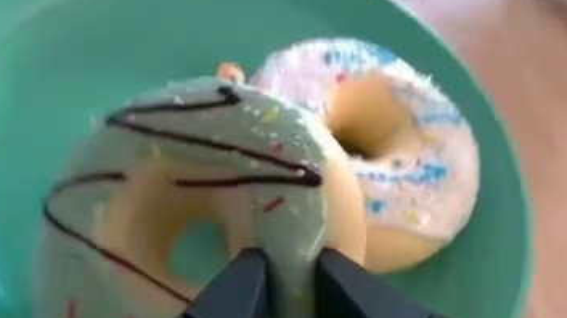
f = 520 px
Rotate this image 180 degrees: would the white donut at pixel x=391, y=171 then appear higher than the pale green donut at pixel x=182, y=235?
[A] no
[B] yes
[A] no
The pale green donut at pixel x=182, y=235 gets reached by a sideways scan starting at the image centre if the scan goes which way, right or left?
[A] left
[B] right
[A] left
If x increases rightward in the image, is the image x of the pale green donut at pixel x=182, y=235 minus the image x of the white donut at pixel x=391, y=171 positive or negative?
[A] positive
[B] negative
[B] negative
